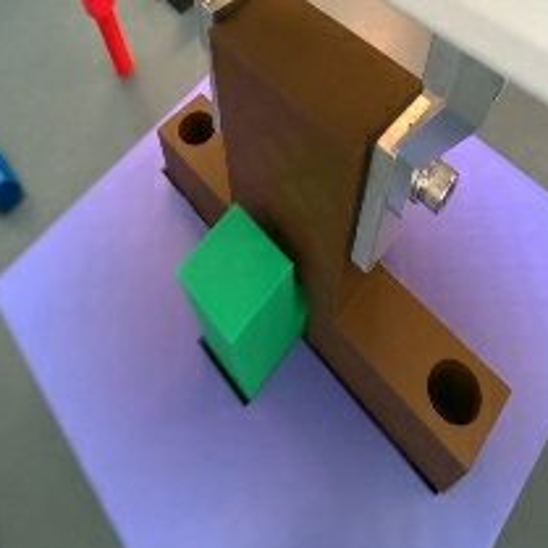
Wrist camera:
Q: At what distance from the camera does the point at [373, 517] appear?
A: Judging by eye, the point at [373, 517] is 16.4 cm from the camera.
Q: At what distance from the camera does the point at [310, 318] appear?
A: Judging by eye, the point at [310, 318] is 18.7 cm from the camera.
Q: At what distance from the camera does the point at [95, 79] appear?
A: Judging by eye, the point at [95, 79] is 34.0 cm from the camera.
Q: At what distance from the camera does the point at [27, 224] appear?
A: Judging by eye, the point at [27, 224] is 29.3 cm from the camera.
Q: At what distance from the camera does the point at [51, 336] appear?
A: Judging by eye, the point at [51, 336] is 20.0 cm from the camera.
